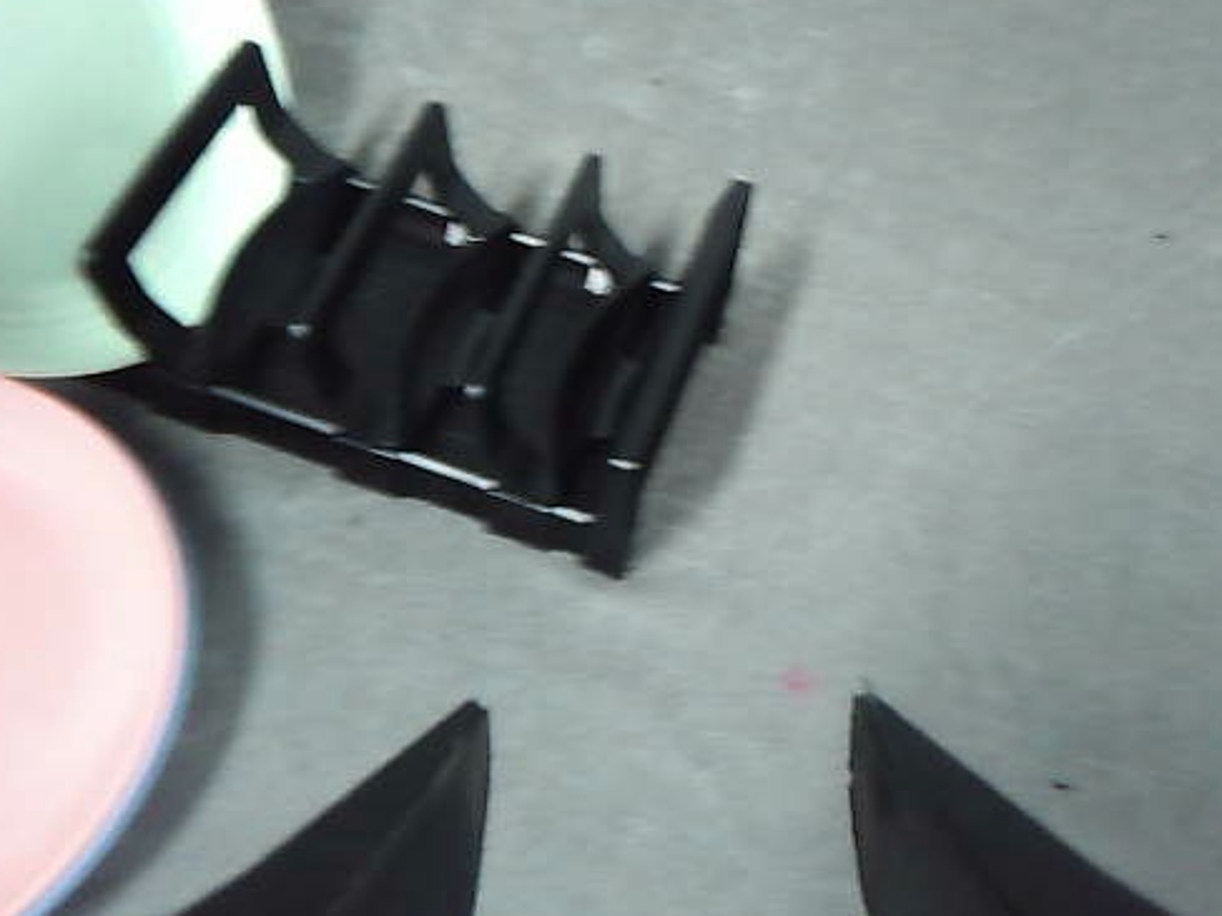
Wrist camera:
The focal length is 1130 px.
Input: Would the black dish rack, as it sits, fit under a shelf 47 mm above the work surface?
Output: No
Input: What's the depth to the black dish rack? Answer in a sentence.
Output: The depth at the black dish rack is 403 mm.
